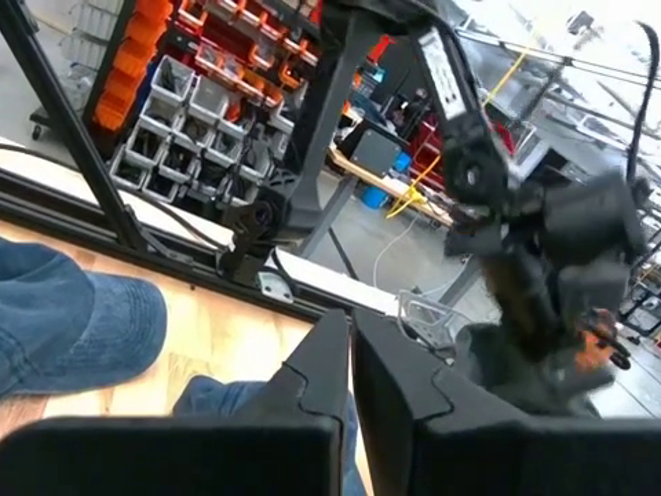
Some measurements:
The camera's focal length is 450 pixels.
[request] In this picture, how far from the camera is the spot at (375, 284) (cm)? Just the number.
[reply] 330.1
[request] Give the depth of the spot at (294, 317) relative to the camera. Report lengths in cm. Just the number.
[reply] 62.8
[request] Between the spot at (448, 376) and the spot at (570, 263), how much farther out is the latter (cm)? Just the number.
[reply] 30.8
[request] From the camera, how far is the spot at (479, 132) (cm)? Just the number.
[reply] 40.8
[request] Range to the spot at (271, 244) (cm)? Just the number.
[reply] 56.4
